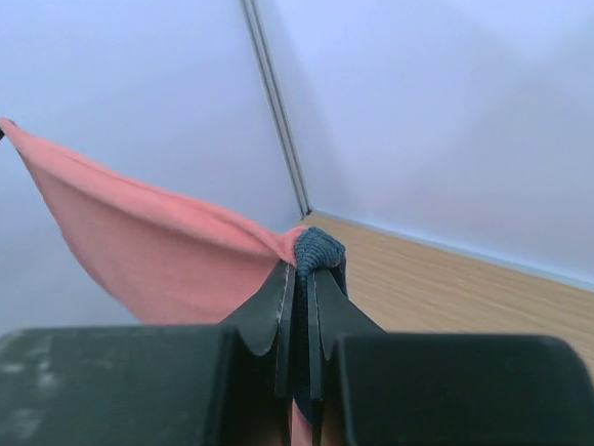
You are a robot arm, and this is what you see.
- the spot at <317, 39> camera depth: 87.5 cm.
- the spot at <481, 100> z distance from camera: 68.6 cm.
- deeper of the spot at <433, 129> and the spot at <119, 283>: The spot at <433, 129>.
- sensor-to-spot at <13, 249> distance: 76.4 cm.
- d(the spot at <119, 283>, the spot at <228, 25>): 84.2 cm.
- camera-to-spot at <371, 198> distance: 100.8 cm.
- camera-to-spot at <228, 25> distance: 94.3 cm.
